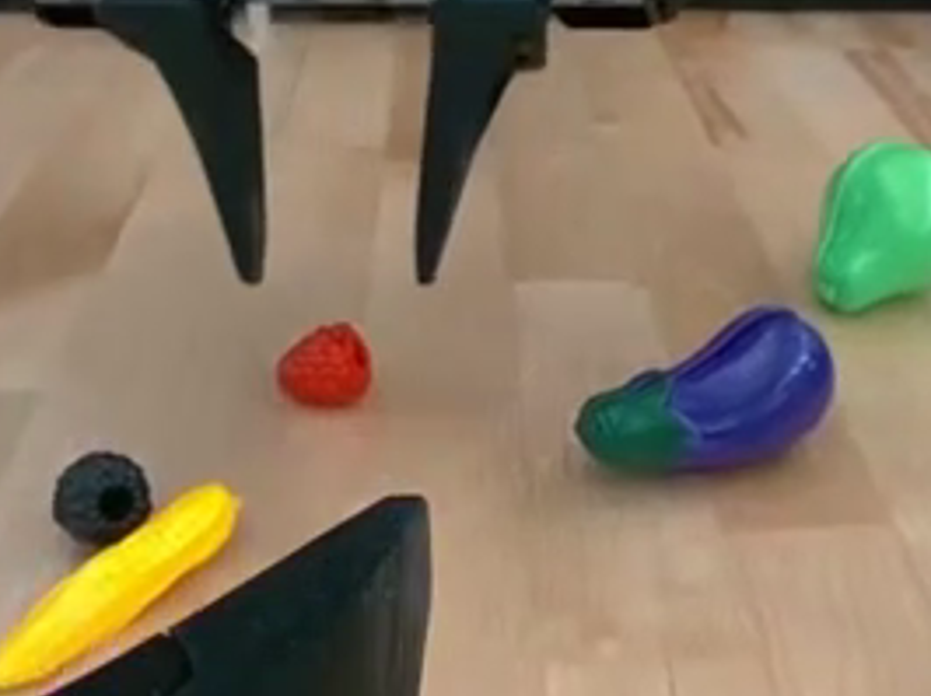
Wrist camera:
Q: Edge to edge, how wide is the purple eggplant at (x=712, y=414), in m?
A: Best guess: 0.03 meters.
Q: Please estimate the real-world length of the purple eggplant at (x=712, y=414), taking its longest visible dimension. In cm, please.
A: Around 7 centimeters, longest side.
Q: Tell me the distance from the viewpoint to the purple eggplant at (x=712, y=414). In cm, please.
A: Maybe 29 centimeters.
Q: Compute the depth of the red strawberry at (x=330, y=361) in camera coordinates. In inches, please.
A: Close to 13 inches.
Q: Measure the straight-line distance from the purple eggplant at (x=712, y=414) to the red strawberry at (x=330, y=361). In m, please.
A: 0.11 meters
